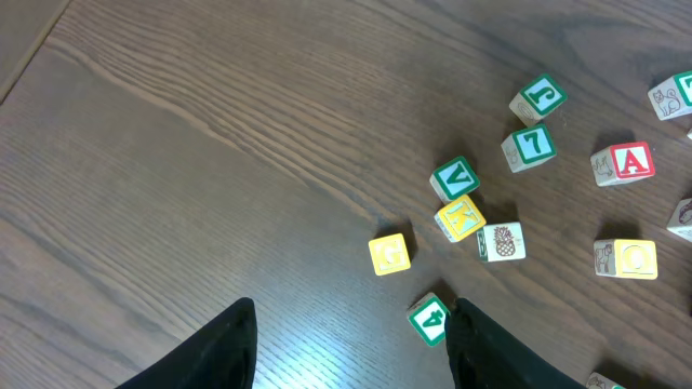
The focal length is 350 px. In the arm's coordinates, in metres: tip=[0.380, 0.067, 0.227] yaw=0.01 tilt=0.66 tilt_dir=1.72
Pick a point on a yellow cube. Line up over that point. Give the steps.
Yellow cube: at (460, 219)
Going straight down, the gripper lands at: (372, 280)
Error right in the picture ~ 0.075 m
Error up in the picture ~ 0.052 m
Picture right, in the arm's axes = (cos(yaw), sin(yaw)) = (cos(0.01), sin(0.01)) = (1.000, 0.010)
Picture up, in the arm's axes = (-sin(yaw), cos(yaw)) = (-0.010, 1.000)
Move = error right * picture right + error up * picture up = 0.075 * (1.000, 0.010) + 0.052 * (-0.010, 1.000) = (0.074, 0.053) m
Goal = tip + move = (0.380, 0.067) + (0.074, 0.053) = (0.454, 0.120) m
Length of the move = sqrt(0.074**2 + 0.053**2) = 0.091 m
Lined up to begin with (within 0.02 m)? 0.091 >= 0.02, so no
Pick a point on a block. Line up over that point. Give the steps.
Block: at (625, 257)
Going straight down, the gripper lands at: (372, 280)
Error right in the picture ~ 0.200 m
Error up in the picture ~ 0.023 m
Picture right, in the arm's axes = (cos(yaw), sin(yaw)) = (cos(0.01), sin(0.01)) = (1.000, 0.010)
Picture up, in the arm's axes = (-sin(yaw), cos(yaw)) = (-0.010, 1.000)
Move = error right * picture right + error up * picture up = 0.200 * (1.000, 0.010) + 0.023 * (-0.010, 1.000) = (0.200, 0.025) m
Goal = tip + move = (0.380, 0.067) + (0.200, 0.025) = (0.580, 0.092) m
Length of the move = sqrt(0.200**2 + 0.025**2) = 0.202 m
Lined up to begin with (within 0.02 m)? 0.202 >= 0.02, so no
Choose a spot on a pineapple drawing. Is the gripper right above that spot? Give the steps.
Pineapple drawing: at (505, 247)
Going straight down, the gripper lands at: (372, 280)
Error right in the picture ~ 0.109 m
Error up in the picture ~ 0.030 m
Picture right, in the arm's axes = (cos(yaw), sin(yaw)) = (cos(0.01), sin(0.01)) = (1.000, 0.010)
Picture up, in the arm's axes = (-sin(yaw), cos(yaw)) = (-0.010, 1.000)
Move = error right * picture right + error up * picture up = 0.109 * (1.000, 0.010) + 0.030 * (-0.010, 1.000) = (0.109, 0.031) m
Goal = tip + move = (0.380, 0.067) + (0.109, 0.031) = (0.489, 0.098) m
Length of the move = sqrt(0.109**2 + 0.031**2) = 0.113 m
Lined up (within 0.02 m)? 0.113 >= 0.02, so no
